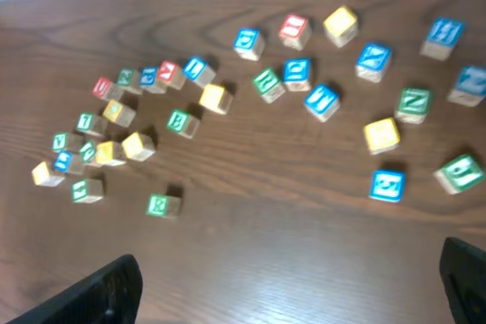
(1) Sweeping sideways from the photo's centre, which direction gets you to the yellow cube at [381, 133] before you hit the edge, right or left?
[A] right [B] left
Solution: A
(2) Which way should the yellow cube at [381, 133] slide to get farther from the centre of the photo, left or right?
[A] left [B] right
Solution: B
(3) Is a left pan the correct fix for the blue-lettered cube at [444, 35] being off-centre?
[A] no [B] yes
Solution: A
